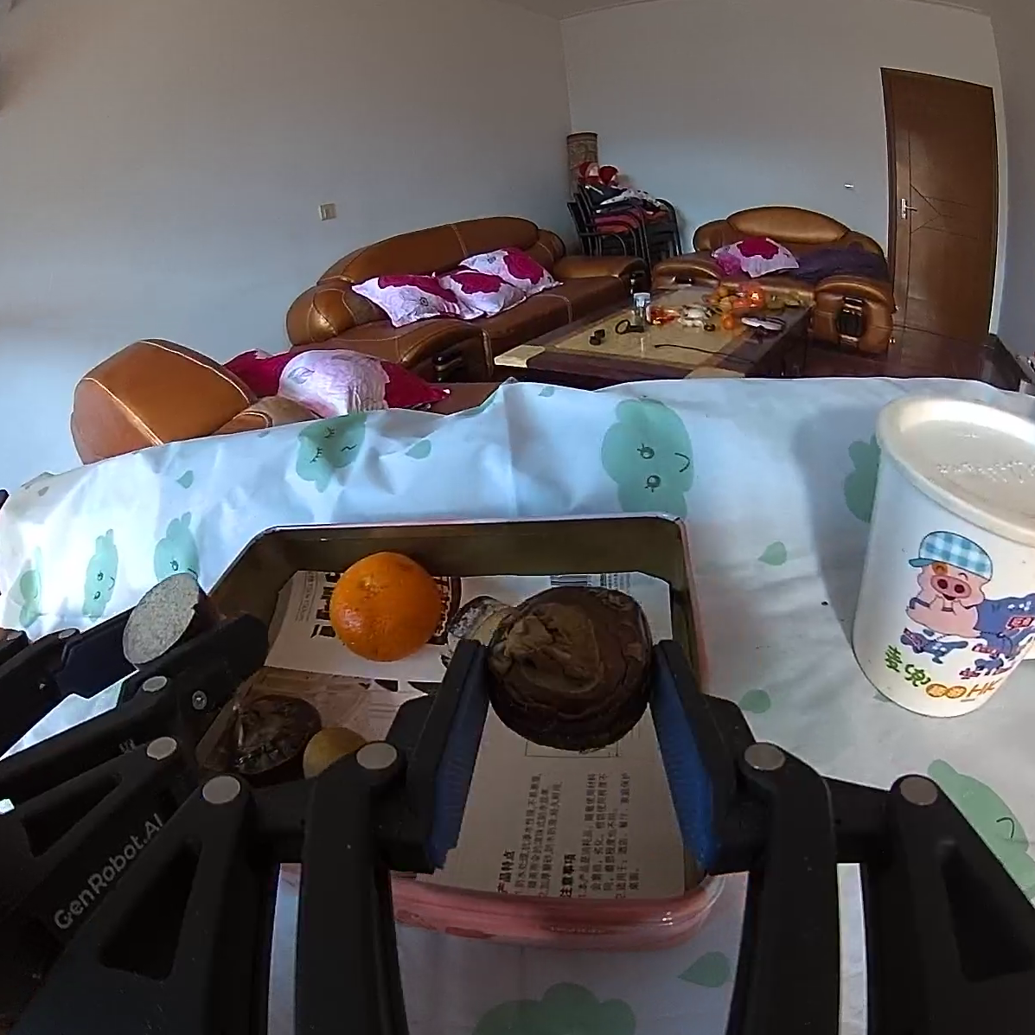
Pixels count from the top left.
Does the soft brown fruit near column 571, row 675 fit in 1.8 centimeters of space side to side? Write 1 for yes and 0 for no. 0
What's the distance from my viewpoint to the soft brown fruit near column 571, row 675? Looks like 11 centimeters.
